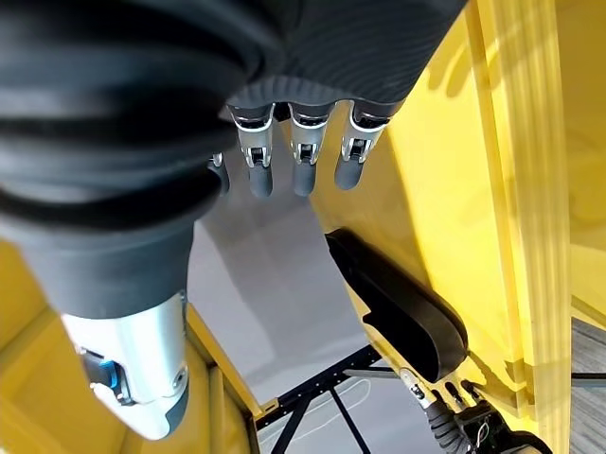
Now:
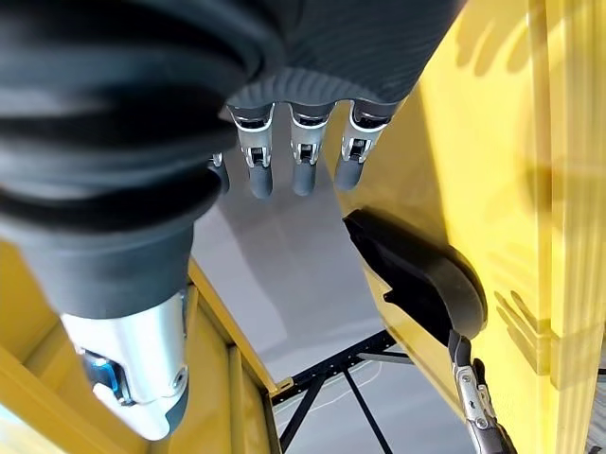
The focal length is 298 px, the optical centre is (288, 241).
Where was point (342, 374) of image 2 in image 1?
[328, 393]
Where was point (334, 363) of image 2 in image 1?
[320, 381]
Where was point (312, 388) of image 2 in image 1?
[298, 408]
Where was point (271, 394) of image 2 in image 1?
[255, 418]
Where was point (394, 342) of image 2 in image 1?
[379, 357]
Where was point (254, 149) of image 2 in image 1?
on the gripper
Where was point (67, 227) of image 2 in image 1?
on the gripper
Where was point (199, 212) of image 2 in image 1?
on the gripper
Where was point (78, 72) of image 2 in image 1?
on the gripper
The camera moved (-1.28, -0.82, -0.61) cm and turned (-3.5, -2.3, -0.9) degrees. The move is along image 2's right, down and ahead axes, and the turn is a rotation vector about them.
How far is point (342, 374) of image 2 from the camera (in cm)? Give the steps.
Match in image 1: (328, 393)
Lens distortion: small
Without the rotation = (328, 393) rotated by (3.5, 2.3, 0.9) degrees = (337, 372)
Shift in x = 337 - 342 = -5 px, too small to triangulate
Depth ≈ 81.4 cm
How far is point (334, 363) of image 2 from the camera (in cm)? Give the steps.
Match in image 1: (320, 381)
Lens distortion: small
Without the rotation = (320, 381) rotated by (3.5, 2.3, 0.9) degrees = (329, 361)
Shift in x = 329 - 334 = -5 px, too small to triangulate
Depth ≈ 81.8 cm
